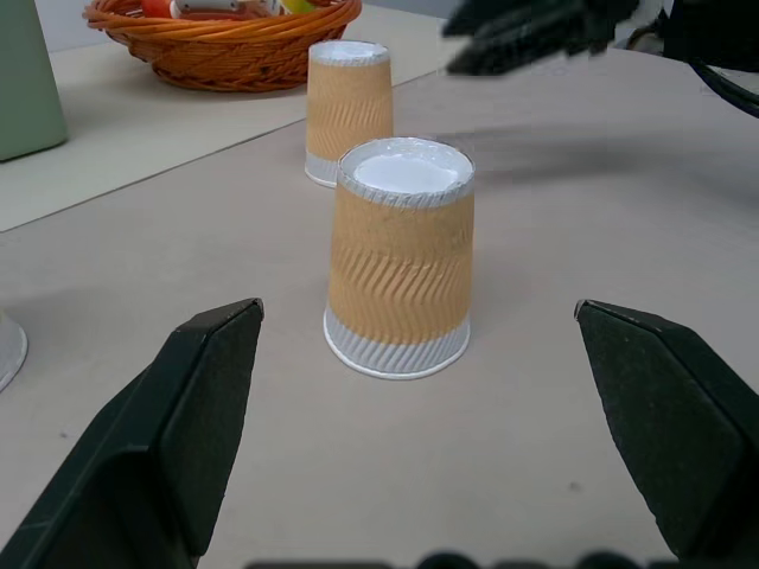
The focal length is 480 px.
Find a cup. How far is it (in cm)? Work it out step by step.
Position in the image: (396, 314)
Opposite edges: (395, 379), (402, 138)
Apparent span = sqrt((402 - 395)^2 + (379 - 138)^2) = 241 px
Actual span ≈ 10.4 cm
Depth = focal length * actual span / apparent span = 480 * 10.4 / 241 = 20.7 cm
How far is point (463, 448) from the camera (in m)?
0.175
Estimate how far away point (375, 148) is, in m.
0.202
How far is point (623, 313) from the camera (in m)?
0.089
